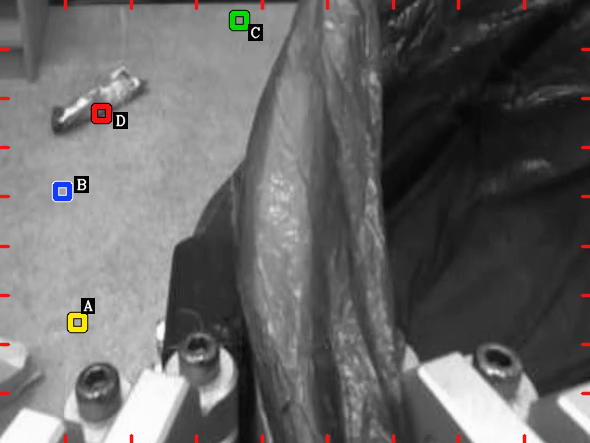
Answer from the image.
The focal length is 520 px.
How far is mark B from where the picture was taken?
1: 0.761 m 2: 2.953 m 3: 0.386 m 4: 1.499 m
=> 1
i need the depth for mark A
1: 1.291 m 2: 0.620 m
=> 2
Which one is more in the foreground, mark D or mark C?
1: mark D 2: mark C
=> 1
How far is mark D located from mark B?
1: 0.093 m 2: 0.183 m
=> 2
